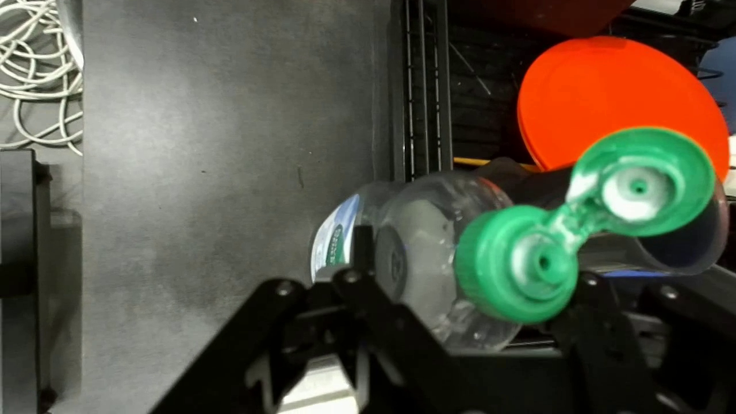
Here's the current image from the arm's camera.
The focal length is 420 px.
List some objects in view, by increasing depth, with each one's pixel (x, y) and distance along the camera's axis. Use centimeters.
- orange plate: [577, 93]; 33.2 cm
- black wire dish rack: [455, 85]; 35.3 cm
- white cable: [26, 75]; 105.3 cm

